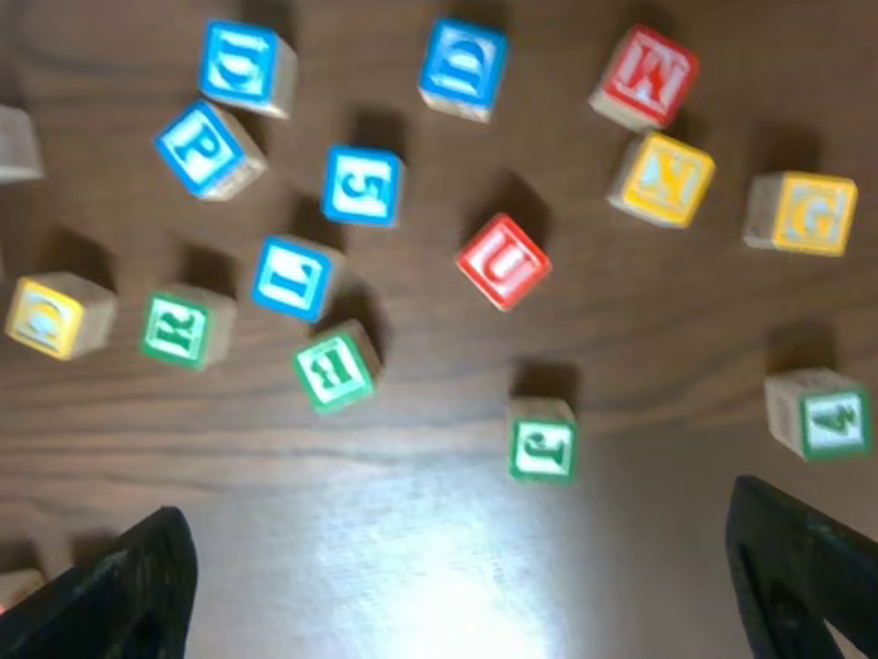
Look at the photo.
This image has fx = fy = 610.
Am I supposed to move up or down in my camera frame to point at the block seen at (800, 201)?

Camera frame says up.

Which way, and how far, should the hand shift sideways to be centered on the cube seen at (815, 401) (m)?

Estimate: 0.165 m right.

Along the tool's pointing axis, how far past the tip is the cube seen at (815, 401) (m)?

Approximately 0.156 m.

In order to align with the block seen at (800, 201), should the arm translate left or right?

For the block seen at (800, 201), it's right.

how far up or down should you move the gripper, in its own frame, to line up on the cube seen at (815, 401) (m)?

Go 0.071 m down.

